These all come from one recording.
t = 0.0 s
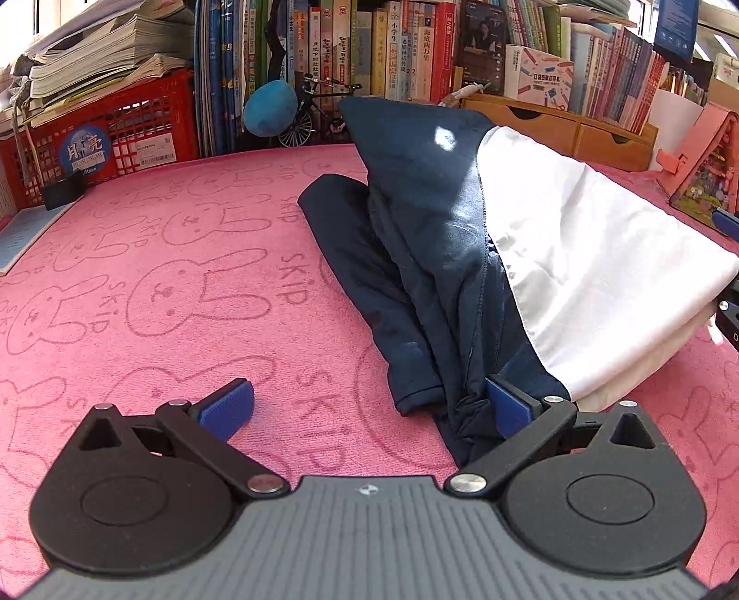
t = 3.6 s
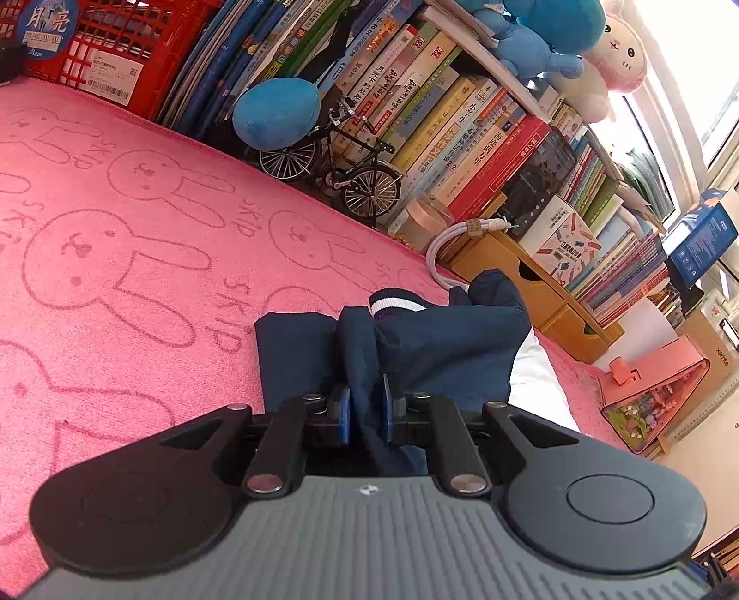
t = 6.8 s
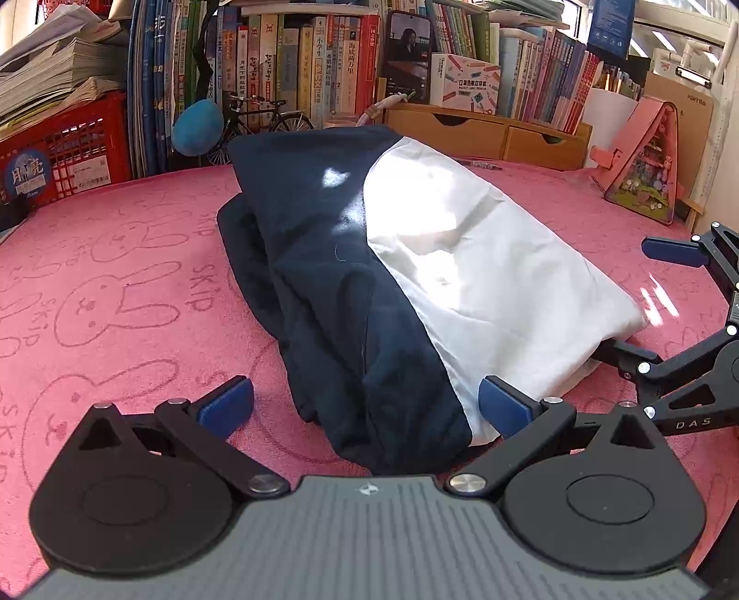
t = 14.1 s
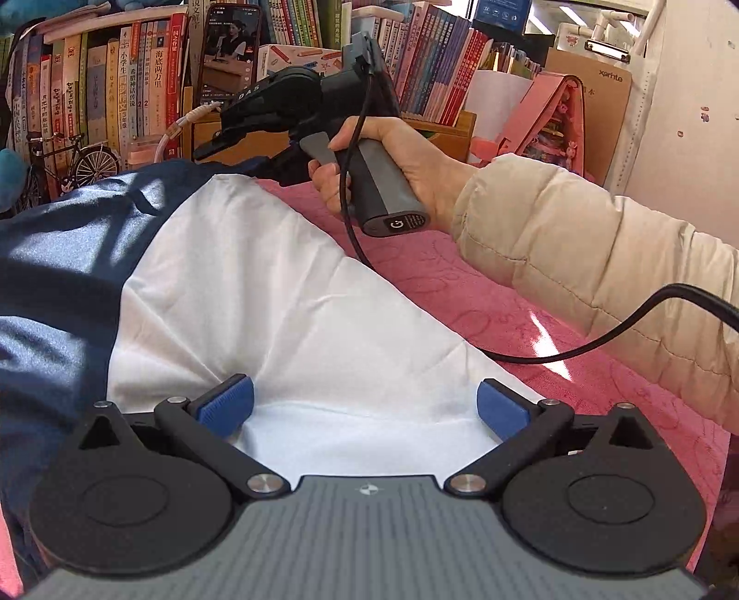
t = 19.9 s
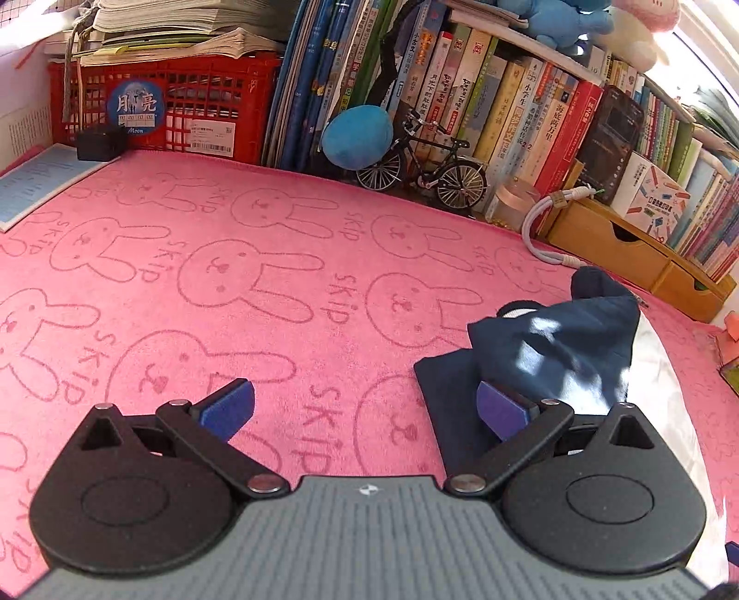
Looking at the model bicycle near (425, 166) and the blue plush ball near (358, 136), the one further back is the model bicycle.
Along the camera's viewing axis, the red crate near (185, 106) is 310 millimeters out.
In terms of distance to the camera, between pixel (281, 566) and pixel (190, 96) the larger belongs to pixel (190, 96).
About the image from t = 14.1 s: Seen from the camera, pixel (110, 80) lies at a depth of 281 millimeters.
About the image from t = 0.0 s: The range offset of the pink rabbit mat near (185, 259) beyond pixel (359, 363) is 64 millimeters.
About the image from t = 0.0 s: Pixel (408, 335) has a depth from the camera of 162 millimeters.
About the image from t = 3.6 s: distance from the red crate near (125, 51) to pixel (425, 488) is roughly 364 millimeters
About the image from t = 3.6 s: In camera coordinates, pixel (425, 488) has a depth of 59 millimeters.
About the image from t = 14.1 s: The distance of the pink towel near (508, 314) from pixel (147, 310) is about 240 millimeters.
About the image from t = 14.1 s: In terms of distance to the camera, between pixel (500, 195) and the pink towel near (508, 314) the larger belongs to the pink towel near (508, 314).
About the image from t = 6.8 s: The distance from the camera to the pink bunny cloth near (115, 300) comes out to 192 millimeters.
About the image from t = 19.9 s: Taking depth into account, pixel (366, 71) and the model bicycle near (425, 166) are 137 millimeters apart.
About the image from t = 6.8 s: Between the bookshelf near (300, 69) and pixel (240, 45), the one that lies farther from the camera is the bookshelf near (300, 69).
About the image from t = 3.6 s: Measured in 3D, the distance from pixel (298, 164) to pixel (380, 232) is 126 millimeters.
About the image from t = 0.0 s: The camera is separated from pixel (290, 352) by 174 millimeters.
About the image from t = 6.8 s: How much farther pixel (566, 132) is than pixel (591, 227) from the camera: 223 millimeters.
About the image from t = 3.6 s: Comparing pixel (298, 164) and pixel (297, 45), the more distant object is pixel (298, 164).
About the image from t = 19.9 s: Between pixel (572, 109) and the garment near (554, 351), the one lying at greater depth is pixel (572, 109).
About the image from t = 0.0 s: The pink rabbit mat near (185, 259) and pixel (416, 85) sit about 420 millimeters from each other.
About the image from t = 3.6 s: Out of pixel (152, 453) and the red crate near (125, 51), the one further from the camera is the red crate near (125, 51).
